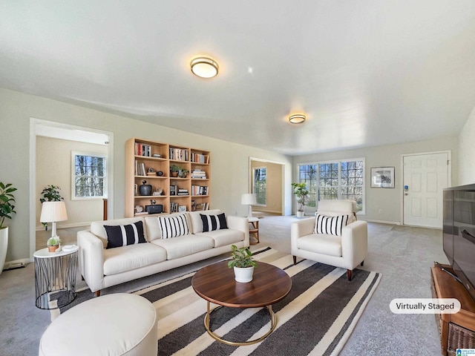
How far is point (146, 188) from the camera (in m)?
4.113
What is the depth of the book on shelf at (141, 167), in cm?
412.5
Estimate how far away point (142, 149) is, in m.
4.070
